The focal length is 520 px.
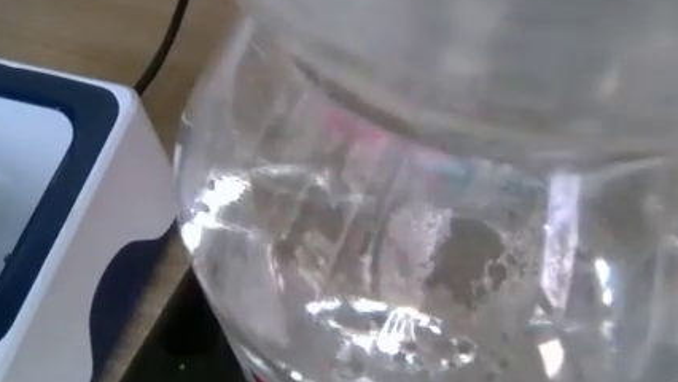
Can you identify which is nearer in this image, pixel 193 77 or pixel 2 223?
pixel 2 223

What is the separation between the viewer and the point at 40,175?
0.482ft

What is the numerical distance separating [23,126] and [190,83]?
0.325 feet

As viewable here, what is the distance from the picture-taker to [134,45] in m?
0.266

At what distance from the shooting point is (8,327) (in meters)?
0.124

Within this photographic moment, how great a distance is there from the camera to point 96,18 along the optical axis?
277 millimetres

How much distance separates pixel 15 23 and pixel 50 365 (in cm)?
21.1

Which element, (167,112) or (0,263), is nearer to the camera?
(0,263)

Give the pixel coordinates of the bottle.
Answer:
[476,257]

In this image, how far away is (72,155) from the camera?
148mm

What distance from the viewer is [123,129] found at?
0.152m

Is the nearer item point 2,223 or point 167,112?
point 2,223

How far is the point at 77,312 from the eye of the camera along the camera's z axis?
144 mm

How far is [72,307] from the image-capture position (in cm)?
14.2

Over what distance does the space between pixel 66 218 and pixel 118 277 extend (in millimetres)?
32

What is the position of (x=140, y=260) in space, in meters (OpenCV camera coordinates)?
(-0.067, 0.024, 0.173)

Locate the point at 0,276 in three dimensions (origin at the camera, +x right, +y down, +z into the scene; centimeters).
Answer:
(-8.7, 2.2, 13.1)
